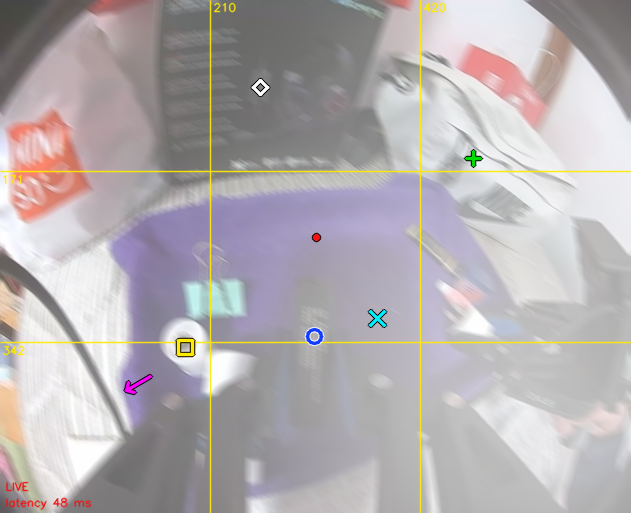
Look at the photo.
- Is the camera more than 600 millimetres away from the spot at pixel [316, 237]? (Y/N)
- N
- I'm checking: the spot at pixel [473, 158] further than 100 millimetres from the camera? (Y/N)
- Y
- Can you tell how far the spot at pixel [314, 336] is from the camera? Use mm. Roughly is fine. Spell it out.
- One hundred seventeen millimetres
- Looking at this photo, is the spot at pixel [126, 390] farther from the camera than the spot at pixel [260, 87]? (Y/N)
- N
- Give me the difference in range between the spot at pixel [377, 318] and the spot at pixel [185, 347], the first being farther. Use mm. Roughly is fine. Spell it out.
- Sixty-two millimetres
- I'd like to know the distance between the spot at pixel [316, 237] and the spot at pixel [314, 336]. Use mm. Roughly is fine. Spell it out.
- One hundred twenty-four millimetres
